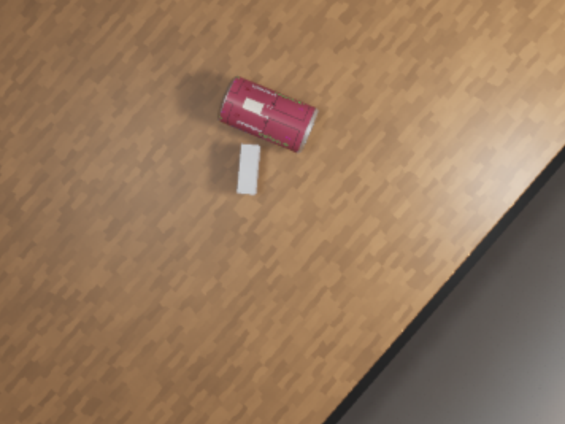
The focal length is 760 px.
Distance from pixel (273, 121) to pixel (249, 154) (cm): 5.8 cm
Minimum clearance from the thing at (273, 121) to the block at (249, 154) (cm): 1.0 cm
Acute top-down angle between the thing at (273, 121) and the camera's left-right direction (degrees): 22°
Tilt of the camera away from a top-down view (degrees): 3°
